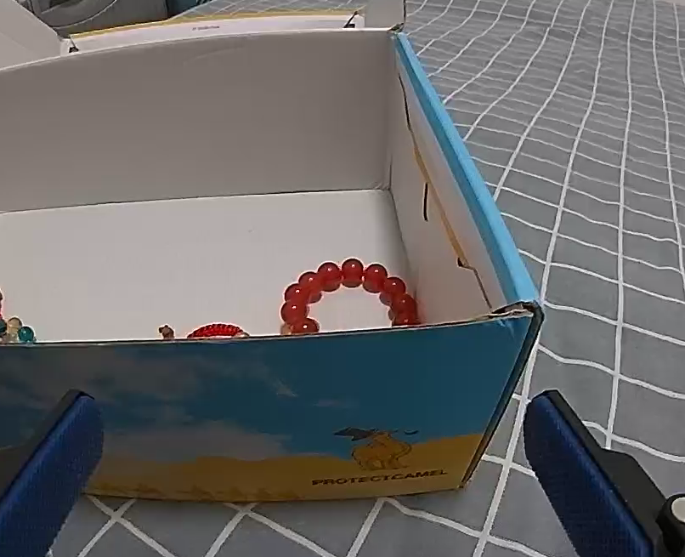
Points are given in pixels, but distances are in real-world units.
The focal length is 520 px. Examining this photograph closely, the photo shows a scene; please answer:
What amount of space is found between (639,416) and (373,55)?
0.841 ft

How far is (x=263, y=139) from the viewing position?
0.338 m

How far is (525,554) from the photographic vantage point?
0.184 meters

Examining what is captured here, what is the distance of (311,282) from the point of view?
29.0 centimetres

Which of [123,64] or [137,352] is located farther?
[123,64]

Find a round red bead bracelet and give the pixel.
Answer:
(348, 291)

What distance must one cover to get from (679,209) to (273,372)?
39.5 cm

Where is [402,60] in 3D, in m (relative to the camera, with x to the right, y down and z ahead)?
(0.034, -0.120, 0.272)

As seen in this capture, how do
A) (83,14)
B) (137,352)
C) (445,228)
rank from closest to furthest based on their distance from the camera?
1. (137,352)
2. (445,228)
3. (83,14)

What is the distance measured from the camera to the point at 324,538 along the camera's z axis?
194 mm

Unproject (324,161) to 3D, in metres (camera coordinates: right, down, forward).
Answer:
(-0.012, -0.080, 0.353)

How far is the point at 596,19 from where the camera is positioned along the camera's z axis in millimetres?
814

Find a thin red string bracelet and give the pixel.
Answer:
(212,331)

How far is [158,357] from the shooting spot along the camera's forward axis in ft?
0.437

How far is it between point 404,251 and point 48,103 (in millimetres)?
259

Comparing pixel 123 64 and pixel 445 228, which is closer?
pixel 445 228

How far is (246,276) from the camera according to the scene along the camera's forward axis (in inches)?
12.14

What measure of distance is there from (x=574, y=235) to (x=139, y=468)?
0.307m

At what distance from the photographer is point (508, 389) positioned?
159 mm
